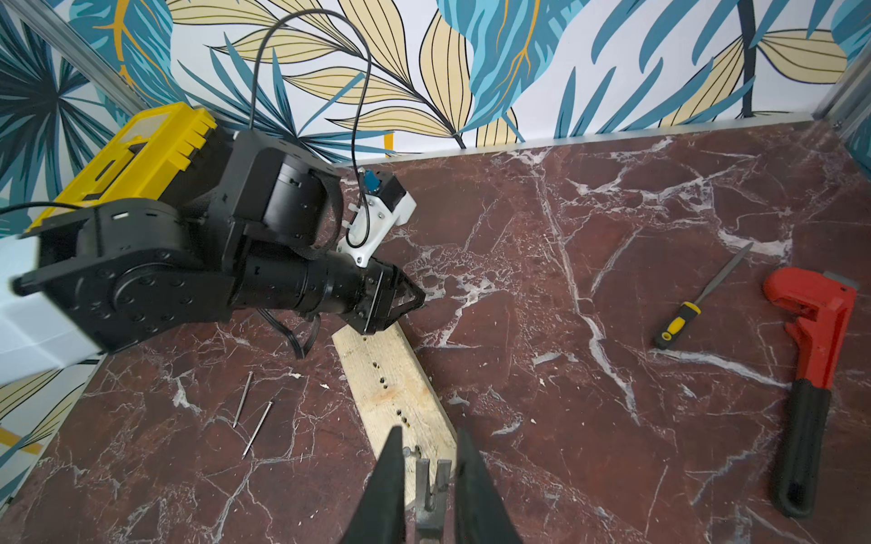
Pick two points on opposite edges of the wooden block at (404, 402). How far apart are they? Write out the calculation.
Physical span ≈ 8.4 cm
Endpoints: (363, 424), (432, 388)
Span in the image = √((432 − 363)² + (424 − 388)²) = 78 px
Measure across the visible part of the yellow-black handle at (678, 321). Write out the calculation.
Physical span ≈ 6.3 cm
Endpoints: (656, 346), (695, 304)
Span in the image = √((695 − 656)² + (346 − 304)²) = 57 px
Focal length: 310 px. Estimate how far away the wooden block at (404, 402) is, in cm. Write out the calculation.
Distance = focal length × physical span ÷ span in the image = 310 × 8.4 ÷ 78 = 33.4 cm
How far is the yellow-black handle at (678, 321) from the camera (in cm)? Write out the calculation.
Distance = focal length × physical span ÷ span in the image = 310 × 6.3 ÷ 57 = 34.3 cm
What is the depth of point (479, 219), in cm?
48.4
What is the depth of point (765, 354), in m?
0.305
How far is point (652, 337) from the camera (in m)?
0.339
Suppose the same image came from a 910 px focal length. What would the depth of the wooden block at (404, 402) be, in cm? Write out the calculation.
Distance = focal length × physical span ÷ span in the image = 910 × 8.4 ÷ 78 = 98.0 cm
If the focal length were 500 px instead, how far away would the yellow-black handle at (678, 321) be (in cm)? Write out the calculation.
Distance = focal length × physical span ÷ span in the image = 500 × 6.3 ÷ 57 = 55.3 cm
